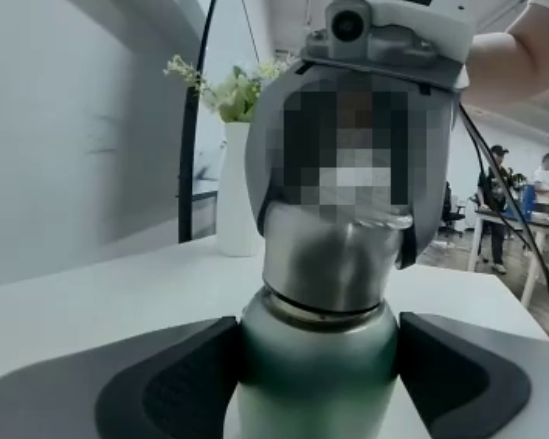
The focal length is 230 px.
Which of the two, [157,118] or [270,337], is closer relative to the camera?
[270,337]

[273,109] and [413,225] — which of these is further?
[273,109]

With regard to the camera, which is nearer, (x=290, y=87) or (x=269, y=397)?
(x=269, y=397)

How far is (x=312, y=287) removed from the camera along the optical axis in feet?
0.271

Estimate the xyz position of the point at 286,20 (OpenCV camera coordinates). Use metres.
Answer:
(0.067, -3.116, 2.951)

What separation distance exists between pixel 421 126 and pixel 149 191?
44.47 inches

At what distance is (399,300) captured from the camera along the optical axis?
0.969 ft

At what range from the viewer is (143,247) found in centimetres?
101.6

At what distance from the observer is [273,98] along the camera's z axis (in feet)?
0.374

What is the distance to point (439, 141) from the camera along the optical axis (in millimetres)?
81

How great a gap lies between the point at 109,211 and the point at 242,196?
0.636 meters

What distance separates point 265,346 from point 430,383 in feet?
0.225

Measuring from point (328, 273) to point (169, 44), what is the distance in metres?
1.271

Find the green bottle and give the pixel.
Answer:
[318,432]

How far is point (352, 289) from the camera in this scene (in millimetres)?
82

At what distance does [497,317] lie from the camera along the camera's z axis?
8.48 inches

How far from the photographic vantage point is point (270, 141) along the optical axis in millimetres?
105

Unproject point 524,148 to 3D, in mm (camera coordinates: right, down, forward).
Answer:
(6173, -1692, 3626)
